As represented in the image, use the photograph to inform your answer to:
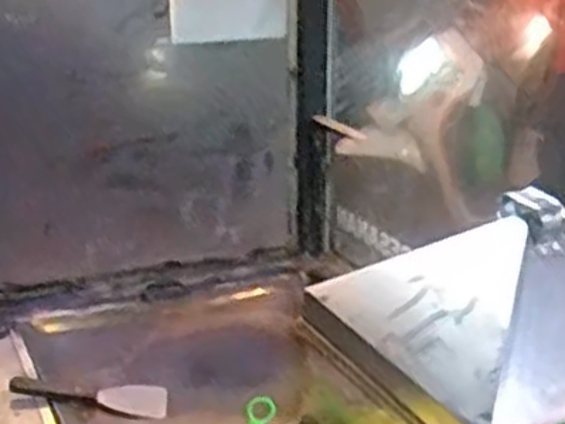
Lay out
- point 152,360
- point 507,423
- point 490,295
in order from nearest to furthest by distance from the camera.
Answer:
point 507,423 → point 490,295 → point 152,360

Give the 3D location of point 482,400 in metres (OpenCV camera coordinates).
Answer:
(0.161, 0.152, 0.756)

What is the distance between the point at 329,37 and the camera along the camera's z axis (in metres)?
1.743

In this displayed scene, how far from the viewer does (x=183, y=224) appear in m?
1.930

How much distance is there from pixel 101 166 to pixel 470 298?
1.186 m

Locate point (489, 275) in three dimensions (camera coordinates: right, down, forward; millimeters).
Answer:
(184, 57, 842)

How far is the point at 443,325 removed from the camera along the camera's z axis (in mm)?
827

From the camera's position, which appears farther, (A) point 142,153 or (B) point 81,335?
(A) point 142,153

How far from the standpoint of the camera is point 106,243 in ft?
6.235

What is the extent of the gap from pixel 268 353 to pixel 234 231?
0.400m

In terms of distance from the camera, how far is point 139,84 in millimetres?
1876

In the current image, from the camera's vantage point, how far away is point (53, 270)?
6.169 feet

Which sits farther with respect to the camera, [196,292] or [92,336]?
[196,292]

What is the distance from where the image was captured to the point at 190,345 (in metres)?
1.641

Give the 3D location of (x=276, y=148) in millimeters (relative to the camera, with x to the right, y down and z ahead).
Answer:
(-12, -126, 1895)

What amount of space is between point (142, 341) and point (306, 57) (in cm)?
60.1

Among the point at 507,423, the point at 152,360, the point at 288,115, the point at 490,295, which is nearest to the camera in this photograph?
the point at 507,423

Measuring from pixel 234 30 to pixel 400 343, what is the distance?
114.4cm

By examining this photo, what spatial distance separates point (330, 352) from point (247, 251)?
94.4 cm

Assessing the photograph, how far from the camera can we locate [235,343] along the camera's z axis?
5.355 ft

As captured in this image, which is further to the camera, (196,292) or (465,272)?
(196,292)

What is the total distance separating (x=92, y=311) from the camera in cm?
172.8

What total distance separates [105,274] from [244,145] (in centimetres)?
38.2
